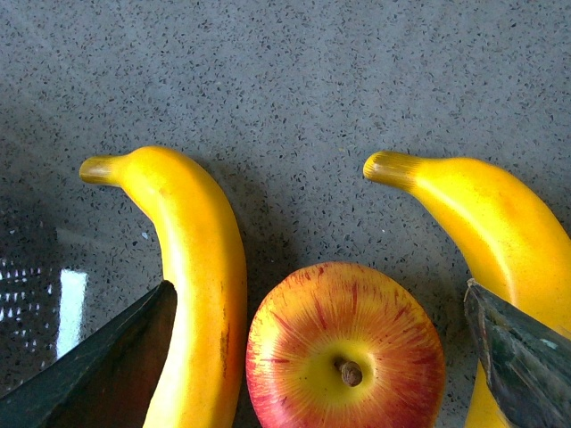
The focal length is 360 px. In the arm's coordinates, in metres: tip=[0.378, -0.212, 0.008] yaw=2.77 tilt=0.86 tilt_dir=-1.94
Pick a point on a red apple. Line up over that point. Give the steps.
Red apple: pixel (345, 347)
Where the gripper would land: (310, 300)
Offset right in the picture ~ 0.012 m
Offset up in the picture ~ -0.015 m
Picture right, in the arm's axes = (cos(yaw), sin(yaw)) = (cos(2.77), sin(2.77)) = (-0.932, 0.363)
Picture up, in the arm's axes = (-sin(yaw), cos(yaw)) = (-0.363, -0.932)
Move = offset right * picture right + offset up * picture up = 0.012 * (-0.932, 0.363) + (-0.015) * (-0.363, -0.932) = (-0.006, 0.018) m
New position = tip + move = (0.378, -0.212) + (-0.006, 0.018) = (0.372, -0.194) m
Length of the move = sqrt((-0.006)**2 + 0.018**2) = 0.019 m
Lined up before the move (within 0.02 m)? 0.019 < 0.02, so yes
